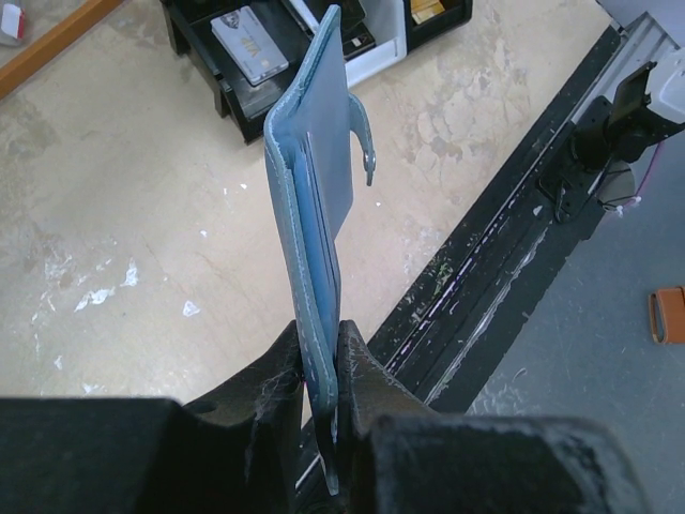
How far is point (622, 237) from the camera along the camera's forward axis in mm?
603

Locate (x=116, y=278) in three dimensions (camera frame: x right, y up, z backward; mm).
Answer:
(-245, -19, -436)

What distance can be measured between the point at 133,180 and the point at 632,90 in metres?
0.586

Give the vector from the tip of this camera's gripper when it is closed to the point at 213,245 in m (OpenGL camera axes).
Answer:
(-0.142, 0.041, -0.317)

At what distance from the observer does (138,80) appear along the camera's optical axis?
1.547 feet

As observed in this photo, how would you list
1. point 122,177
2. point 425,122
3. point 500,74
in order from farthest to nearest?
point 500,74, point 425,122, point 122,177

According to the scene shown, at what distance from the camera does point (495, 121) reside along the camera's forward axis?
1.921ft

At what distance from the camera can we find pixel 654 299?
23.13 inches

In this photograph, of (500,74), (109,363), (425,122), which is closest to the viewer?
(109,363)

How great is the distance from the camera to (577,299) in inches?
22.37

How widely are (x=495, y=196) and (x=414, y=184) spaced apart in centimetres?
11.9

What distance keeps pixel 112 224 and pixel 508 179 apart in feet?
1.644

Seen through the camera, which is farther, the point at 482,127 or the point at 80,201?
the point at 482,127

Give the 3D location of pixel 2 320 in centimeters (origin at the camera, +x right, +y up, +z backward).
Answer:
(-34.0, -5.9, -40.5)

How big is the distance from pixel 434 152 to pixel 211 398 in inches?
20.60

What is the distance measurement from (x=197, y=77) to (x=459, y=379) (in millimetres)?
480

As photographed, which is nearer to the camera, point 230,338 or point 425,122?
point 230,338

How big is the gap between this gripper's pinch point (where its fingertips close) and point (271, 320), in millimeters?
334

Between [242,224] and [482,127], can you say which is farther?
[482,127]

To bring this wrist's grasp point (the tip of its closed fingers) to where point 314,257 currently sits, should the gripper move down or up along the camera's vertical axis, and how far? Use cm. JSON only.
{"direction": "up", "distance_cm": 2.6}

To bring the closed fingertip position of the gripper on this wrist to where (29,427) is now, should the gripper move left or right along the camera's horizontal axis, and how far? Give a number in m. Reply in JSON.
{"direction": "left", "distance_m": 0.017}

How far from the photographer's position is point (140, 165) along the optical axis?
1.505 feet

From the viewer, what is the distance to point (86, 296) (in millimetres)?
427

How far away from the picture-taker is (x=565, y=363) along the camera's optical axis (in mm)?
548

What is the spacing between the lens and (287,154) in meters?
0.105

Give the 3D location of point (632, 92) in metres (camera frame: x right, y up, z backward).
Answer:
(0.336, 0.199, -0.487)

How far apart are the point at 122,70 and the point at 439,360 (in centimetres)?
50.2
